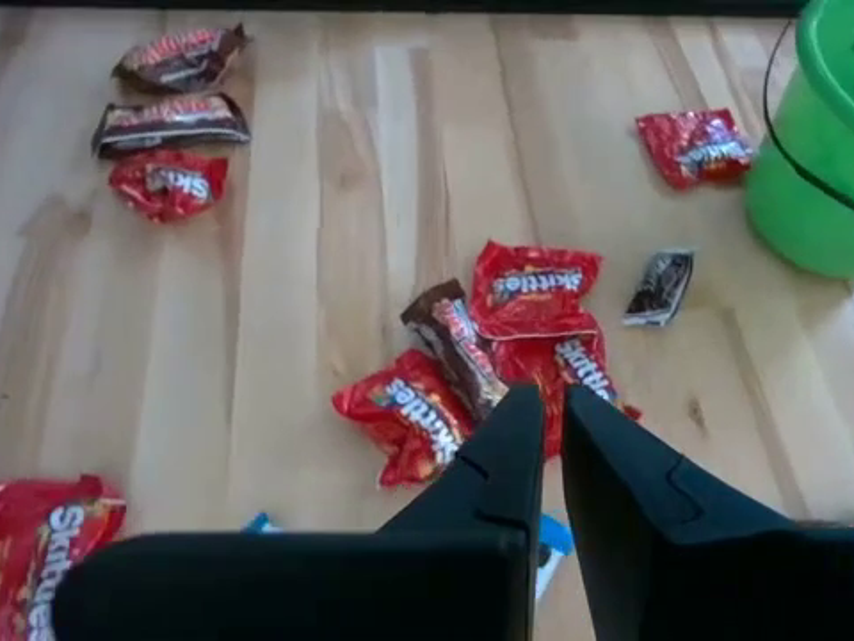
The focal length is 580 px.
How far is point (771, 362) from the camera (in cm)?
36.3
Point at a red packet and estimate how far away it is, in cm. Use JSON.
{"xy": [532, 282], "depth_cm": 34.9}
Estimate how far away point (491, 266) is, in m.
0.363
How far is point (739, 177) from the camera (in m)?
0.436
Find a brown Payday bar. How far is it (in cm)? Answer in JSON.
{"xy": [184, 121], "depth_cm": 37.4}
